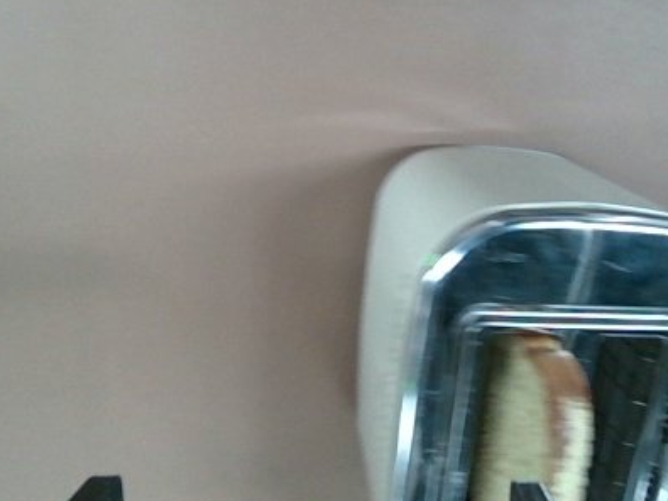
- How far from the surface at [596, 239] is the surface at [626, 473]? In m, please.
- 0.138m
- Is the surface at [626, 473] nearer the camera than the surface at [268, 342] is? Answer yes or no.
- yes
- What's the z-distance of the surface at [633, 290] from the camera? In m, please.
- 0.285m
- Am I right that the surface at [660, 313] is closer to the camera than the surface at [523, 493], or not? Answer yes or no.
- no
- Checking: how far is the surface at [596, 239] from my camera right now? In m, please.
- 0.276m
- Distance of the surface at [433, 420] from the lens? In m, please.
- 0.303m
